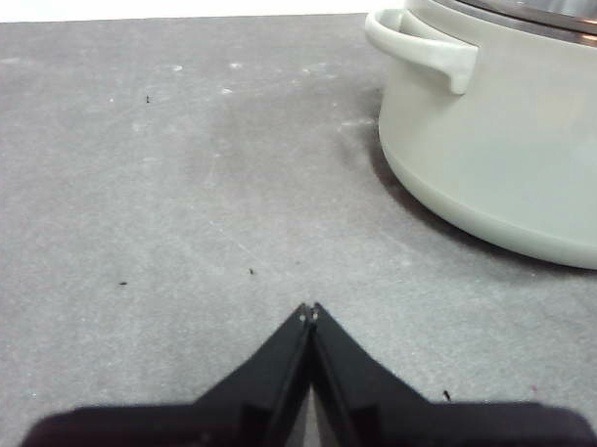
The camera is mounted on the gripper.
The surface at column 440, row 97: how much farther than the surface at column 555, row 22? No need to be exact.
52 mm
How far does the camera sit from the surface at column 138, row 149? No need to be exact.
365 mm
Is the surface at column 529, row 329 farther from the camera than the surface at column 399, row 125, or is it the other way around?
The surface at column 399, row 125
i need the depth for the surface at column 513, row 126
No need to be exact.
213 mm
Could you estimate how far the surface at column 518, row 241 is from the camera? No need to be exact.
245 mm
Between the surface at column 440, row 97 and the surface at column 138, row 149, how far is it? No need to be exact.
241 mm
